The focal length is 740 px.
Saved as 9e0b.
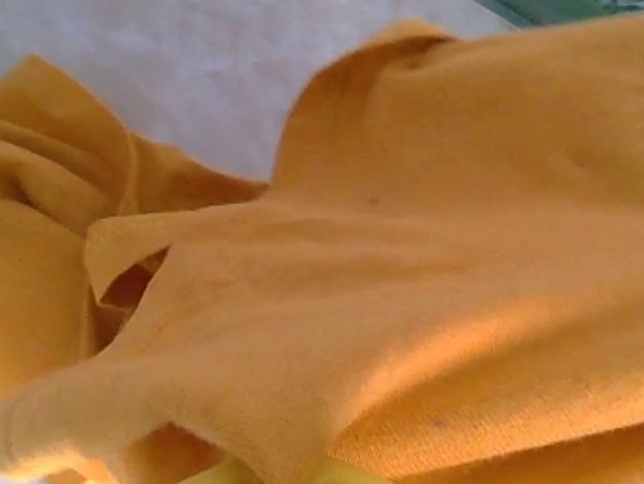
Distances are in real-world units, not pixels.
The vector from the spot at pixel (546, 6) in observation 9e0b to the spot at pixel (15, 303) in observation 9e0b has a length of 62 cm.
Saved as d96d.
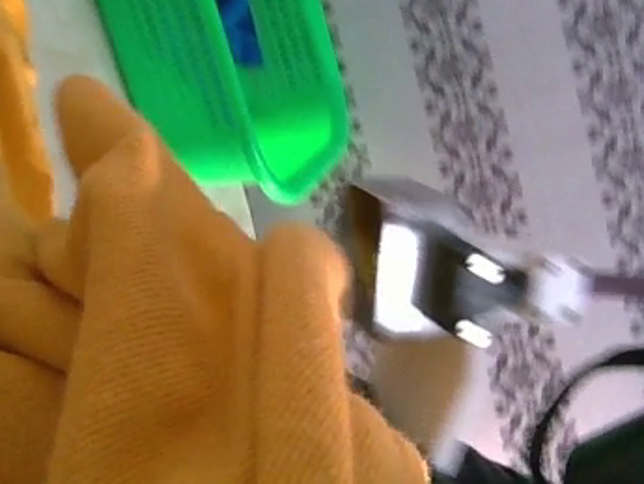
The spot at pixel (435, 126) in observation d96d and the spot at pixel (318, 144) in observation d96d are 12 cm apart.
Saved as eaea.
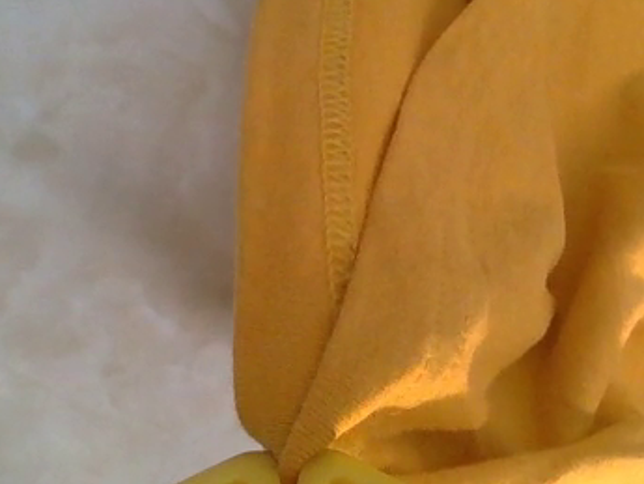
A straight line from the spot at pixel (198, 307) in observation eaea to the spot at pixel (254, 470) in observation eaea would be 14 cm long.
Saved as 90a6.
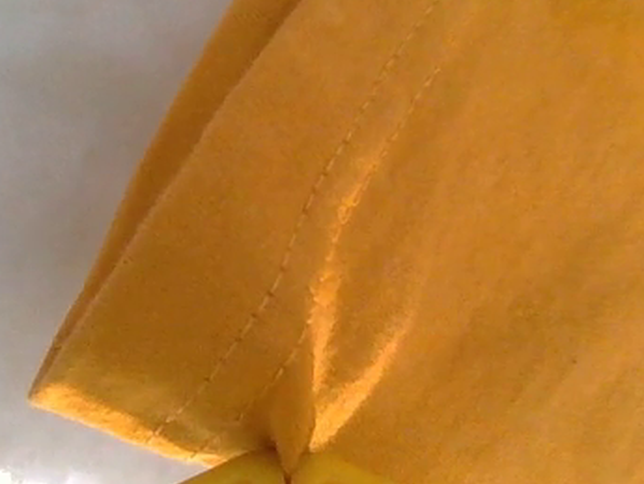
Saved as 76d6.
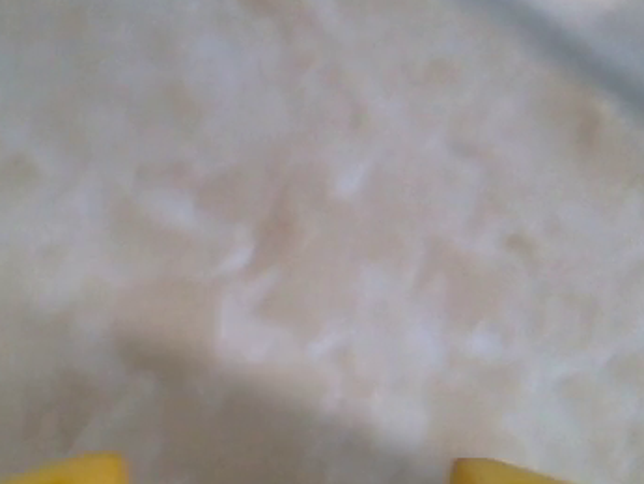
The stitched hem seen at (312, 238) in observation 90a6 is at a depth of 11 cm.
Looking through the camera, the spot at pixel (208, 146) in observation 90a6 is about 11 cm away.
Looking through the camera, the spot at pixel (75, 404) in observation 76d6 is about 22 cm away.
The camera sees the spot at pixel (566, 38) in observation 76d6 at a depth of 42 cm.
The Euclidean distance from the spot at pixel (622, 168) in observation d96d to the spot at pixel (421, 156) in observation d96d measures 18 cm.
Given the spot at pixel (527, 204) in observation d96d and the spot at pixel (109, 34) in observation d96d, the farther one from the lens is the spot at pixel (527, 204) in observation d96d.
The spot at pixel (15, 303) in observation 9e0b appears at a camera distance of 28 cm.
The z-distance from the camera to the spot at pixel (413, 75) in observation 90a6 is 12 cm.
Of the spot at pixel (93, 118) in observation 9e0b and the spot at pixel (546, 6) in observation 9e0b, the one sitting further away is the spot at pixel (546, 6) in observation 9e0b.
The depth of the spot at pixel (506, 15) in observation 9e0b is 69 cm.
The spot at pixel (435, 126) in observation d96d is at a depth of 70 cm.
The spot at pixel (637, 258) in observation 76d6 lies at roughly 40 cm from the camera.
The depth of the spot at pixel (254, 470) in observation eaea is 9 cm.
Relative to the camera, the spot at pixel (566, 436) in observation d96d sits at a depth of 69 cm.
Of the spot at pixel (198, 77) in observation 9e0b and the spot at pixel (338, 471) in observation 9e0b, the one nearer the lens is the spot at pixel (338, 471) in observation 9e0b.
